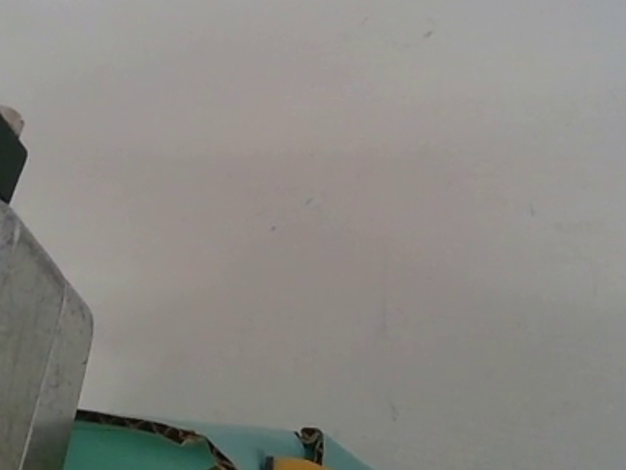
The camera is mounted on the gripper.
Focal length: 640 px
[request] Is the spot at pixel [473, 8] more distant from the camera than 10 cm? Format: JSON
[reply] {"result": true}
